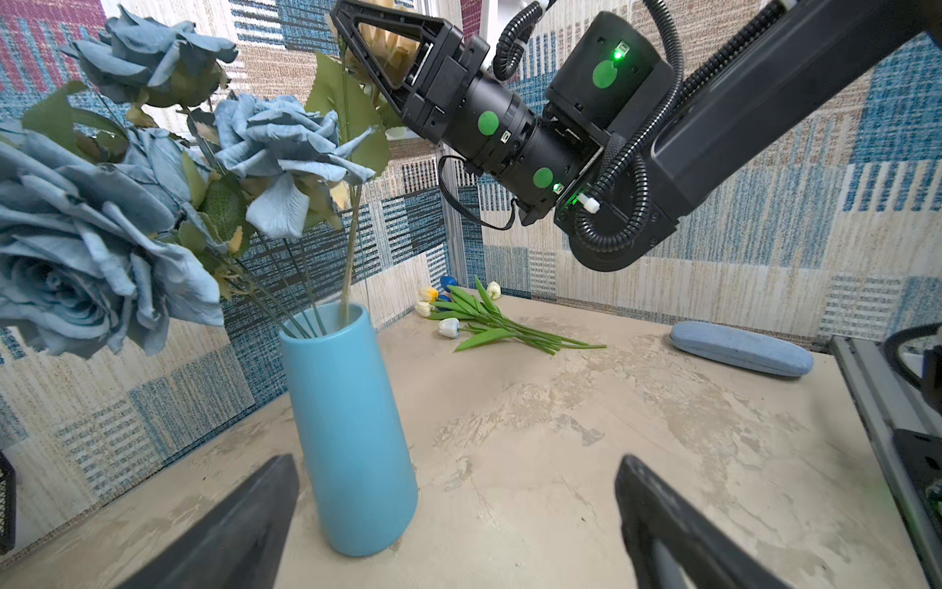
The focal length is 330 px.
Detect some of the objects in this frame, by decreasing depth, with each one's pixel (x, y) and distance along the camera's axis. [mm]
- white tulip: [448, 327], 648 mm
- blue vase: [359, 466], 284 mm
- blue artificial rose: [175, 64], 198 mm
- blue artificial rose: [152, 158], 189 mm
- blue artificial rose: [276, 137], 179 mm

